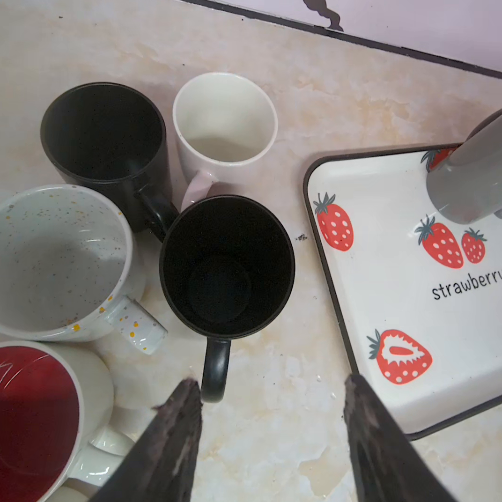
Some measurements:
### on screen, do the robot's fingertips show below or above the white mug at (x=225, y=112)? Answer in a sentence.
The robot's fingertips appear below the white mug at (x=225, y=112) in the image.

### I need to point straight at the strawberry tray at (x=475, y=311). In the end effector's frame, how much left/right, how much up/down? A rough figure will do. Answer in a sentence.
The sideways and vertical offset from the gripper's axis to the strawberry tray at (x=475, y=311) is 23cm right and 15cm down.

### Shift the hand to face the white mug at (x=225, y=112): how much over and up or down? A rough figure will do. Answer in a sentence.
In the plane normal to the approach direction, the tool must move to align with the white mug at (x=225, y=112) by 4cm left and 4cm up.

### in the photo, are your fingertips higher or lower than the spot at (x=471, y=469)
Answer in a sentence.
In the photo, the fingertips appear higher than the spot at (x=471, y=469).

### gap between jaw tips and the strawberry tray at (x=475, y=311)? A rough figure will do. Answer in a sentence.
The Euclidean distance from the gripper fingertips to the strawberry tray is 34cm.

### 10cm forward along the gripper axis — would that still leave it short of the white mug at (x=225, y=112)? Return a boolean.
true

